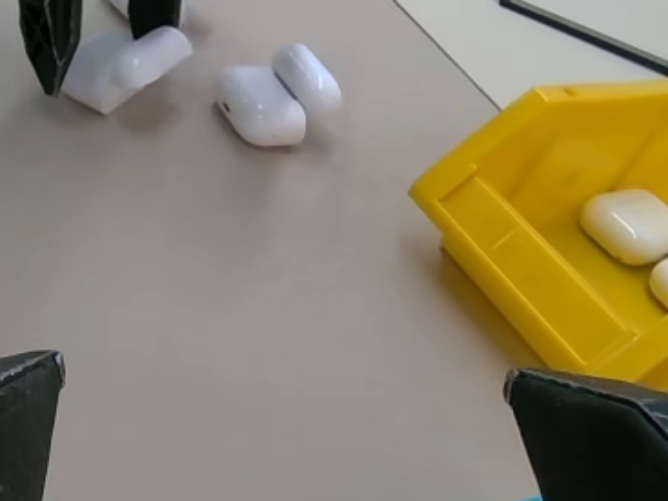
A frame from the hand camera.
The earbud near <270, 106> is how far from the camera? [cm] Around 32.7 cm
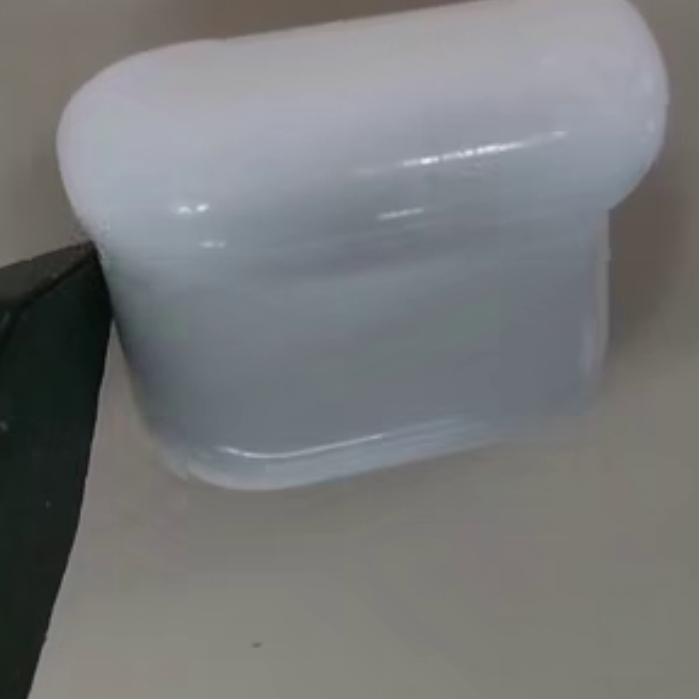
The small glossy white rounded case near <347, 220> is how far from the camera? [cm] Around 8.2 cm
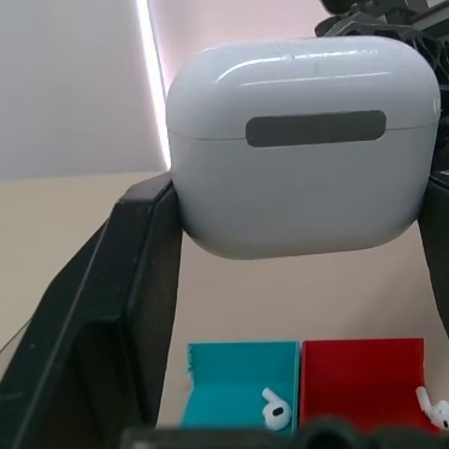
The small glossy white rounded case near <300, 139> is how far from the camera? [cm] Around 8.4 cm
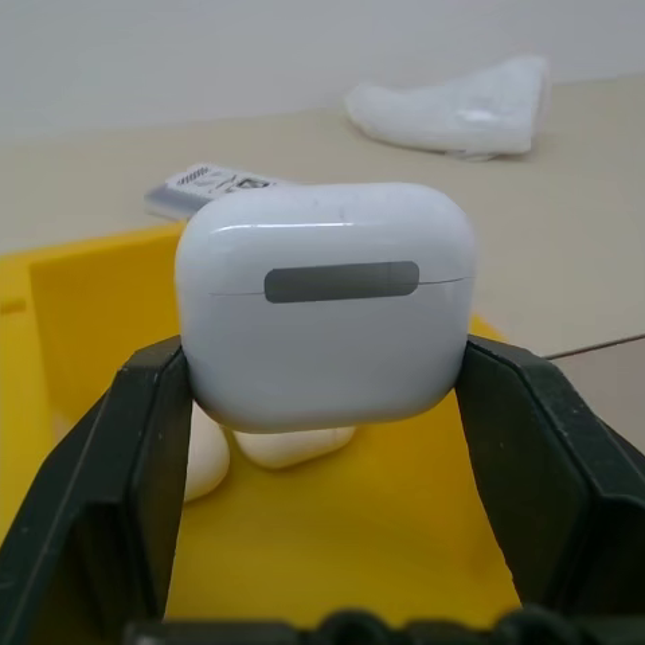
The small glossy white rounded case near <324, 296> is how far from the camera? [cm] Around 8.5 cm
